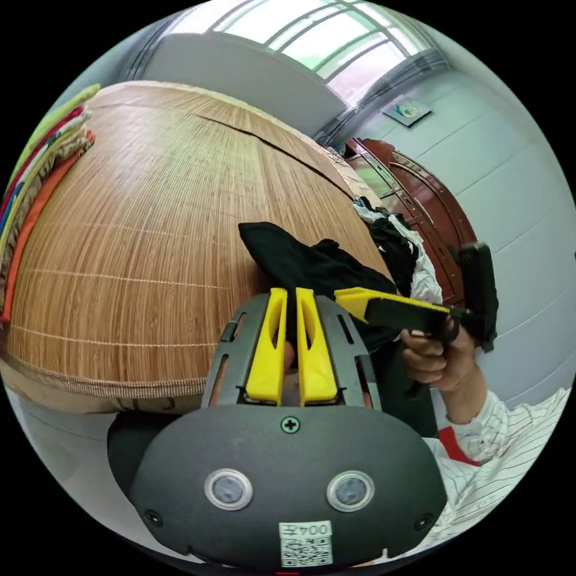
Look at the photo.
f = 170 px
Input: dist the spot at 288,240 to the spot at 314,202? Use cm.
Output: 36.4 cm or so.
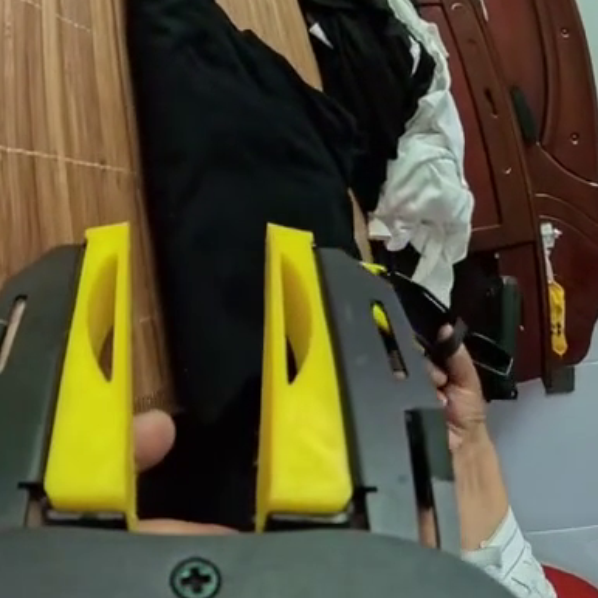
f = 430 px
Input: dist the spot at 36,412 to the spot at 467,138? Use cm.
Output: 127.1 cm or so.
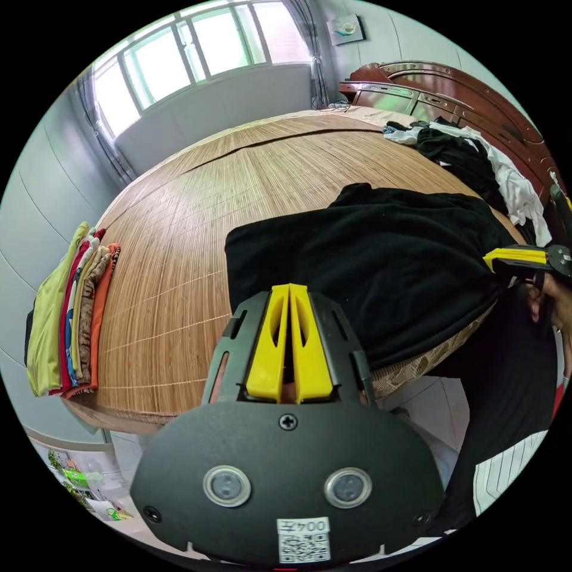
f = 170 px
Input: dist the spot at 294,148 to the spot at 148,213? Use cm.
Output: 60.0 cm or so.
